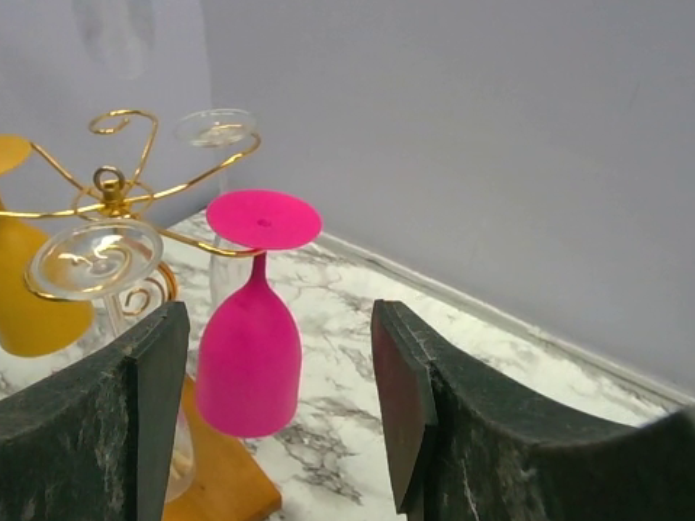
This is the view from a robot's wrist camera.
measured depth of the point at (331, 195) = 36.3 inches
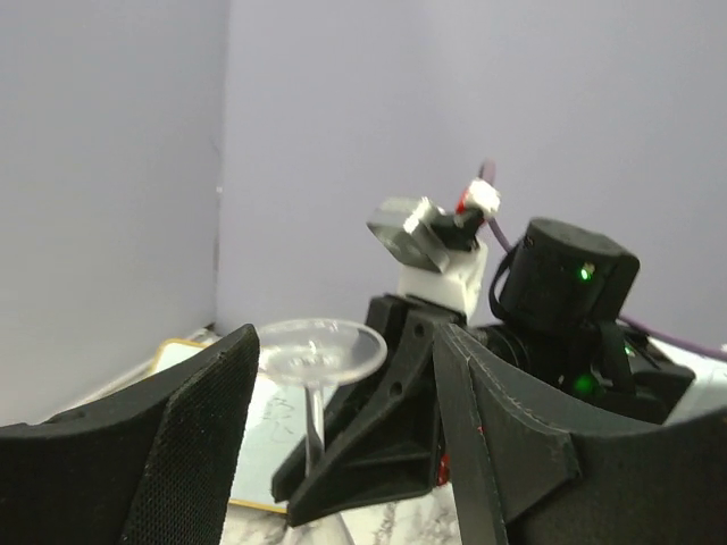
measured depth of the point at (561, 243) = 10.3 inches
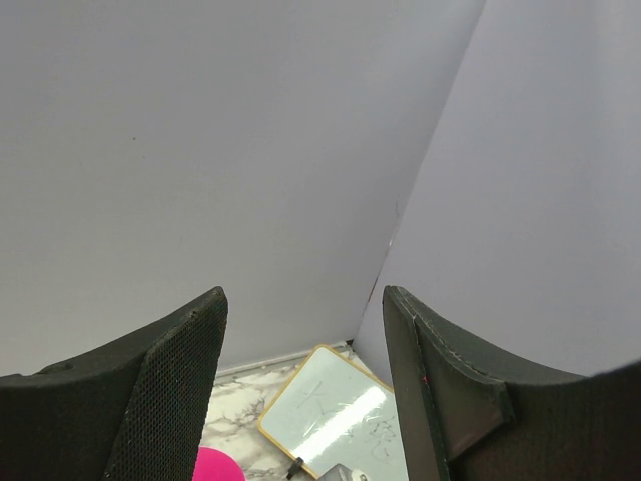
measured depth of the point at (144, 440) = 3.1 inches
